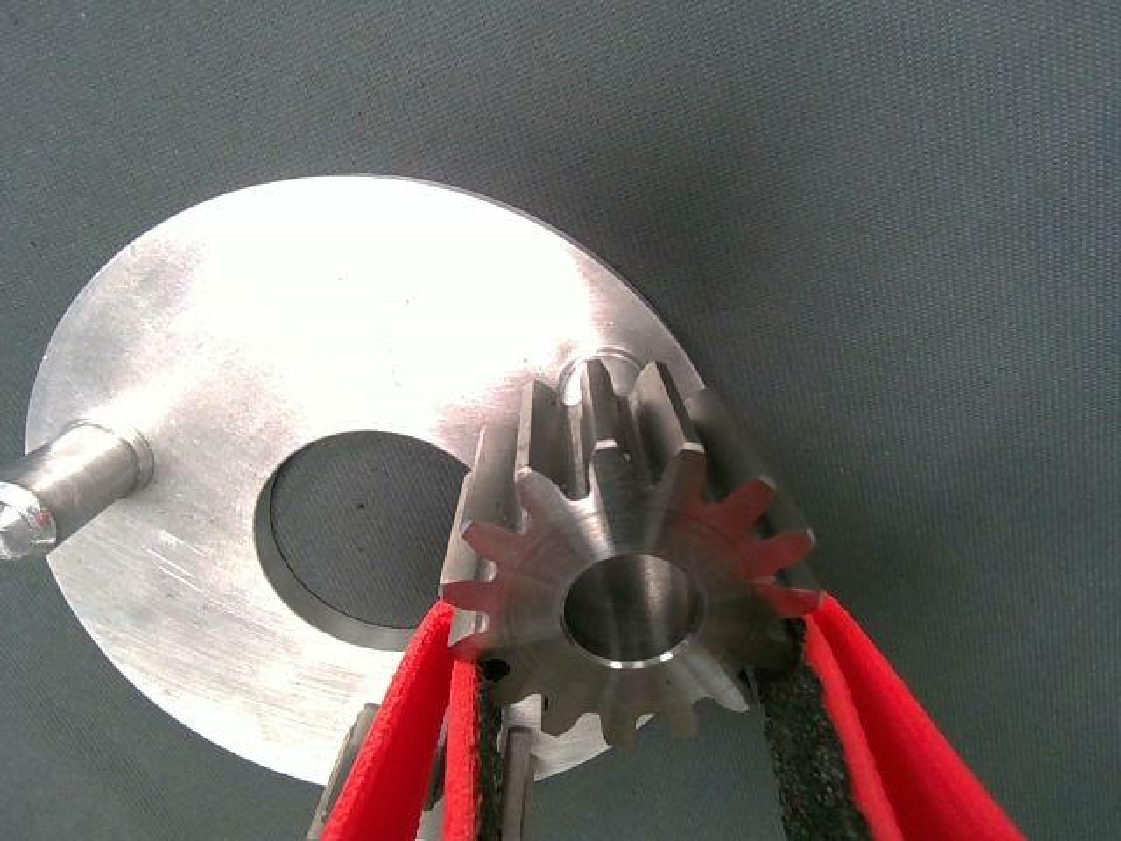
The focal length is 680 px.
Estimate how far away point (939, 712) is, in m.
0.16
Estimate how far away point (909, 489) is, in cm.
13.4
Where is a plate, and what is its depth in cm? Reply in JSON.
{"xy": [316, 316], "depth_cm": 11.6}
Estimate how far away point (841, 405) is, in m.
0.13
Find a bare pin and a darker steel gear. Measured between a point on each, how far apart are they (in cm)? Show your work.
Bare pin: pixel (72, 482), depth ≈ 10.8 cm
Darker steel gear: pixel (631, 526), depth ≈ 7.0 cm
Gap in the image plane ≈ 8.7 cm
Depth gap = 10.8 - 7.0 = 3.8 cm
Total distance = √(gap in the image plane² + depth gap²) = √(8.7² + 3.8²) = 9.5 cm
